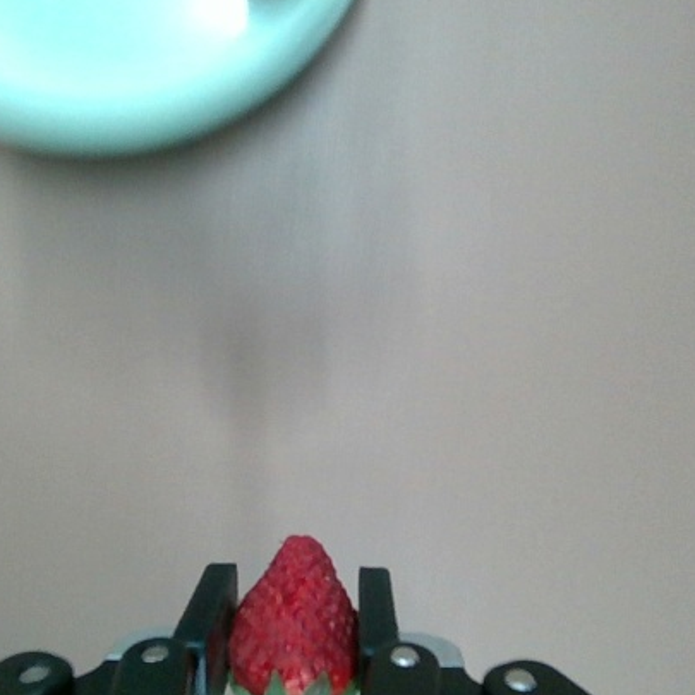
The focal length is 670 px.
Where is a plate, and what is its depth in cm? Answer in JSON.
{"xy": [43, 64], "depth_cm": 22.7}
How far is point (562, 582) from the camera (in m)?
0.263
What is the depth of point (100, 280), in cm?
24.3
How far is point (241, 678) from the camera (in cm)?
13.3
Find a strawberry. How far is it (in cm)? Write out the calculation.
Position in the image: (294, 627)
Opposite edges: (235, 615), (355, 621)
Span in the image = √((355 - 235)² + (621 - 615)²) = 120 px
Actual span ≈ 2.6 cm
Depth = focal length · actual span / span in the image = 670 · 2.6 / 120 = 14.5 cm
